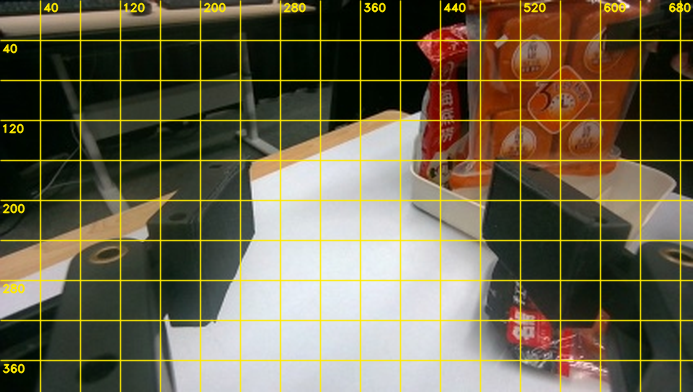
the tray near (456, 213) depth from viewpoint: 39.6 cm.
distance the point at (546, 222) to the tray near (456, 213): 32.3 cm.
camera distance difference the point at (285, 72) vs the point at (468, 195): 215.2 cm.
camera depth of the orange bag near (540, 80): 31.8 cm.
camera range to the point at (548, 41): 30.2 cm.
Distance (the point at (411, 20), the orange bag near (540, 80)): 126.3 cm.
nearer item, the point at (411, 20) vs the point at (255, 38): The point at (411, 20).
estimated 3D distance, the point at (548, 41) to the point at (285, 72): 245.4 cm.
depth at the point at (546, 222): 8.2 cm.
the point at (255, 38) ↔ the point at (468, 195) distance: 226.7 cm.
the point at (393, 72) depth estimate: 152.9 cm.
